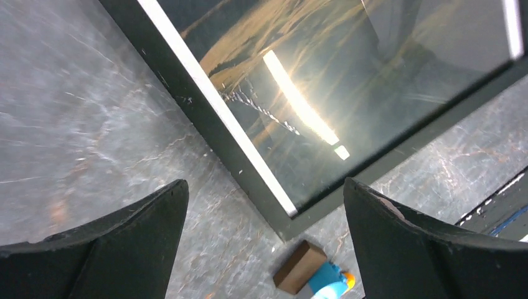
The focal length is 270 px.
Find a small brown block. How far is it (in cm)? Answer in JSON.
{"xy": [307, 258], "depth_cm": 29.0}
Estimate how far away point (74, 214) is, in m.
0.224
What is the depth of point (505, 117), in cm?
31.9
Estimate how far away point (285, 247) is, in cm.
29.5
